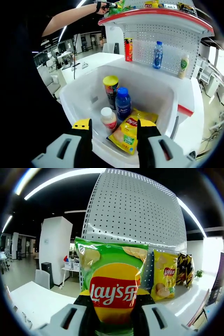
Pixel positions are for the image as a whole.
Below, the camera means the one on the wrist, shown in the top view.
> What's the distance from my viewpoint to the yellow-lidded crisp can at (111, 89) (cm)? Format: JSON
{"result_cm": 32.5}
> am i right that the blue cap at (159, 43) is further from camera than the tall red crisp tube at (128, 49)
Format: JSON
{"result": false}
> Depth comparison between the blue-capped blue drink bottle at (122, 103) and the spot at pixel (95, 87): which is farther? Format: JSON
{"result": "spot at pixel (95, 87)"}
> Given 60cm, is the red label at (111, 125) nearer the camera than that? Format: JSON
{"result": true}
